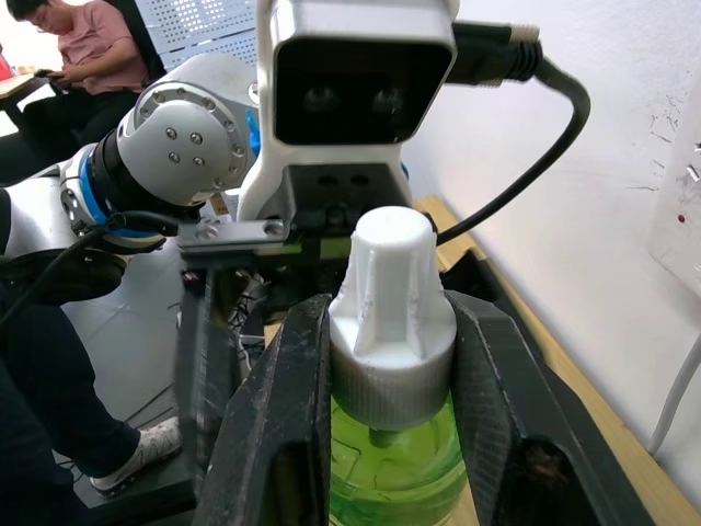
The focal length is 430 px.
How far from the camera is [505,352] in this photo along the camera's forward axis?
71mm

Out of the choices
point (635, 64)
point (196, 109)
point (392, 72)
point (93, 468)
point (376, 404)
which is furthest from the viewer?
point (93, 468)

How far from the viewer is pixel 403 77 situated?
10.5 centimetres

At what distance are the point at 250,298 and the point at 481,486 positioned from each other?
8.8 cm

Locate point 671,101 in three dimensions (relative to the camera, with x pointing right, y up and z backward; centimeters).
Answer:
(18.6, 9.4, -24.3)

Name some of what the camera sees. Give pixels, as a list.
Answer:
- green liquid bottle (395, 456)

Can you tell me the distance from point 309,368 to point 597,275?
1.170ft

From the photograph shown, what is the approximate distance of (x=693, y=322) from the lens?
26.5cm

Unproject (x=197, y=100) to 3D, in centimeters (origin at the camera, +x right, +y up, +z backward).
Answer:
(-6.6, 7.1, -18.5)

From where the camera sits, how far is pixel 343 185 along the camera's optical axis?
131 millimetres

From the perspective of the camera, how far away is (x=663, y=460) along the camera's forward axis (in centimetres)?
33.0

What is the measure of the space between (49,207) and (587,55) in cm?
36.6

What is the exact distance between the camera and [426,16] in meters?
0.10

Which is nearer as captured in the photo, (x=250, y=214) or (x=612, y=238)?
(x=250, y=214)

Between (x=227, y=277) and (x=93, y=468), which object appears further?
(x=93, y=468)

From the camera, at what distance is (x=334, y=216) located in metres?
0.12

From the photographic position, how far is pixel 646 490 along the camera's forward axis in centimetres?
31.1

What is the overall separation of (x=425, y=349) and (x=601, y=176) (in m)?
0.31
